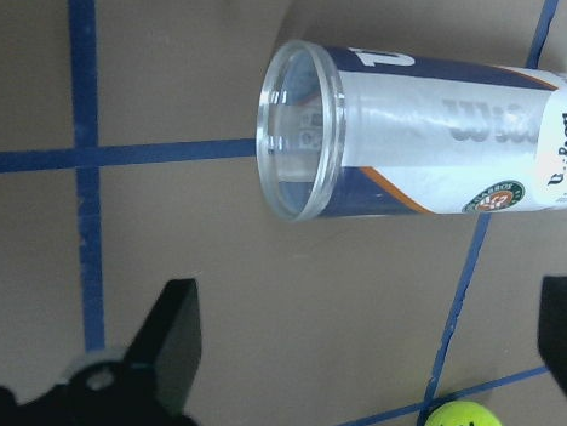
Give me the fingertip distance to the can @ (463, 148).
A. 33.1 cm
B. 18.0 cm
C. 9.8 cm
C. 9.8 cm
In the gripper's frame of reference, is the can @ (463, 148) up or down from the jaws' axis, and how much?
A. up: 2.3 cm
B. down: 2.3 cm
A. up: 2.3 cm
